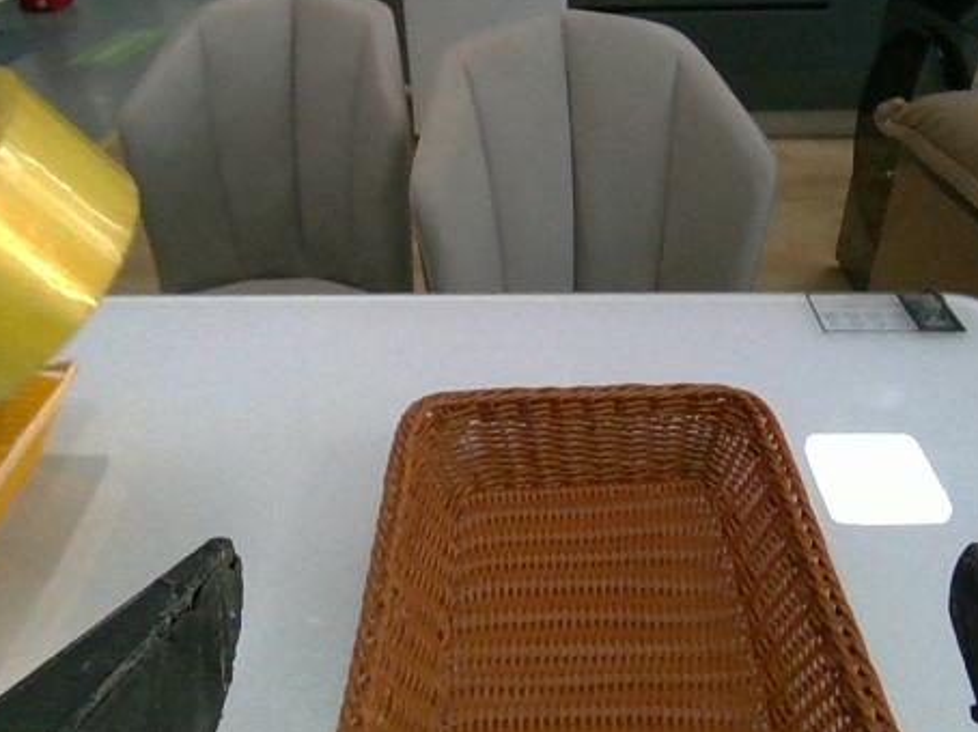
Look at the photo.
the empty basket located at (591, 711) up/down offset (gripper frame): down by 30.6 cm
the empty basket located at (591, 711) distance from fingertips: 37.9 cm
